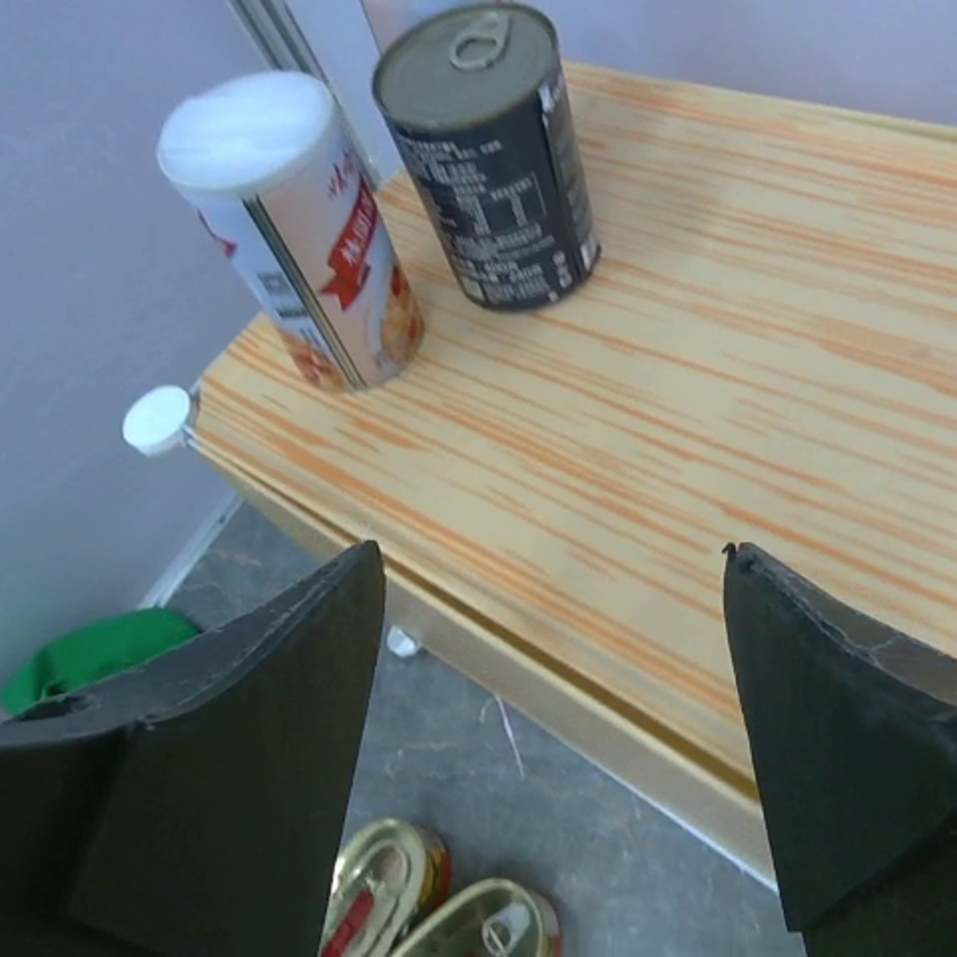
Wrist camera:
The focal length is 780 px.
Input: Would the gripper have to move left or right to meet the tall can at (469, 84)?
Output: Looks like left.
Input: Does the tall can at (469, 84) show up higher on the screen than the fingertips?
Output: Yes.
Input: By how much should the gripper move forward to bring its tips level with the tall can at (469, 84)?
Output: 22.0 cm in the pointing direction.
